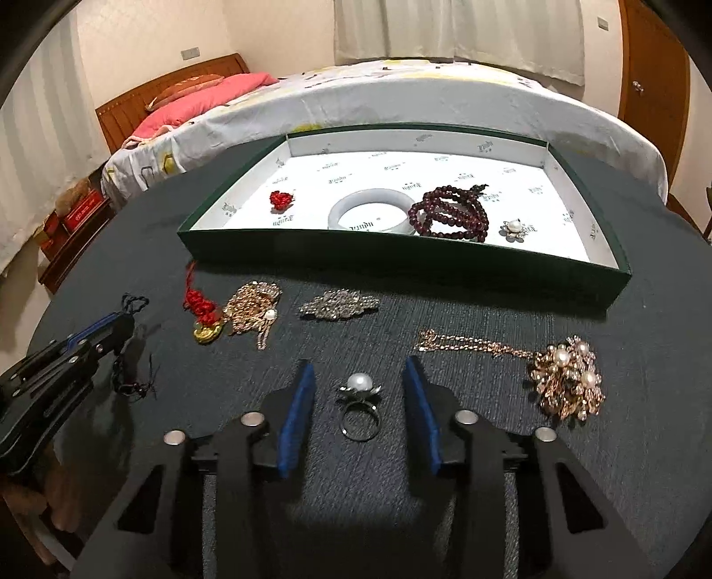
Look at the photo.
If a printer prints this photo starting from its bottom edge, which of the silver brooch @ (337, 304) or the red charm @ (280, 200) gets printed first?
the silver brooch
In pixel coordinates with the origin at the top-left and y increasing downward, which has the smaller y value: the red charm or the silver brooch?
the red charm
